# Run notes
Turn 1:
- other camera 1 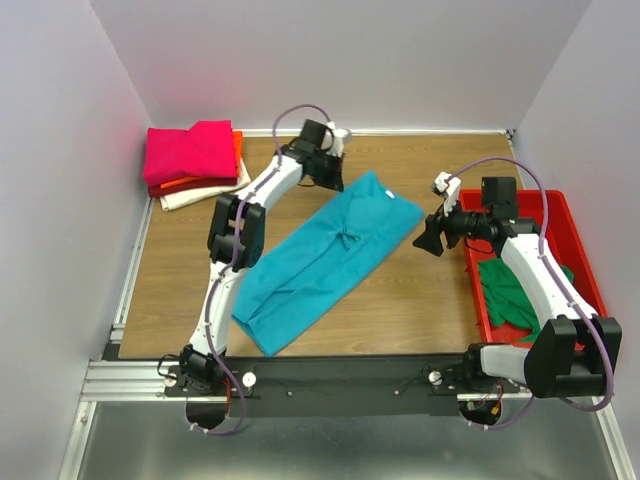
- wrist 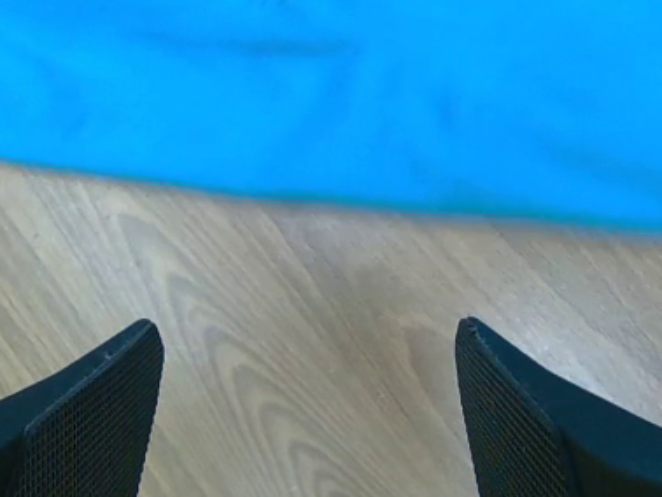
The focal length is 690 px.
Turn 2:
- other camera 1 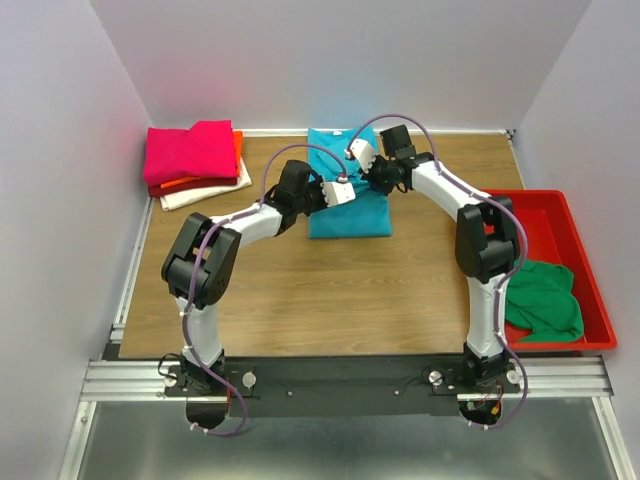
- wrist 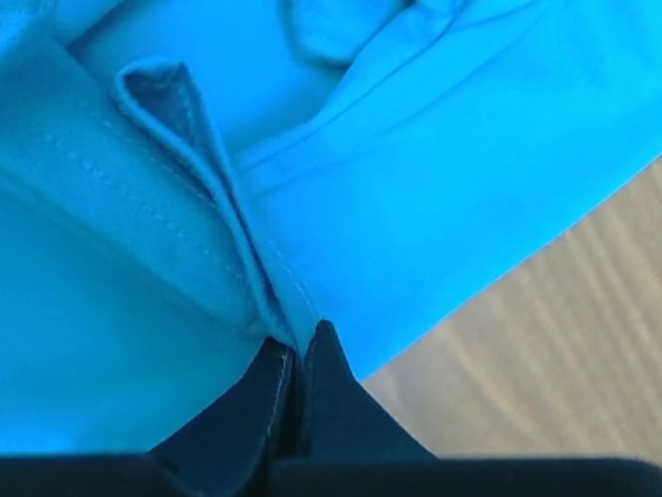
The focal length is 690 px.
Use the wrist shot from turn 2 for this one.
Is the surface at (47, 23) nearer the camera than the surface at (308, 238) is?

yes

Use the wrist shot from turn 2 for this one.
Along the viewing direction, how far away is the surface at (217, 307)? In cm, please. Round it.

16 centimetres

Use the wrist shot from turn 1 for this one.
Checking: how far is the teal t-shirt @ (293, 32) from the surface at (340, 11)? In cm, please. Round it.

2 centimetres

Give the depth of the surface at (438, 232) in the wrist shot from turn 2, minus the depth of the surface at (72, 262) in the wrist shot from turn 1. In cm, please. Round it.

-10 centimetres

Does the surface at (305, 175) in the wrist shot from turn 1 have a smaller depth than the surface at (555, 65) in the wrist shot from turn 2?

no

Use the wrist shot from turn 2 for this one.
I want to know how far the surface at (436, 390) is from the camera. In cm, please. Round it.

23 centimetres

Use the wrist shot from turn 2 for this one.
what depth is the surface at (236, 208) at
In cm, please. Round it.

15 centimetres

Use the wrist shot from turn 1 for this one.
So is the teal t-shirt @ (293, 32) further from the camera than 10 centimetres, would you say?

yes

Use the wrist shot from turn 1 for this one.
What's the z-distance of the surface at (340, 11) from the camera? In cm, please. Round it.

30 centimetres

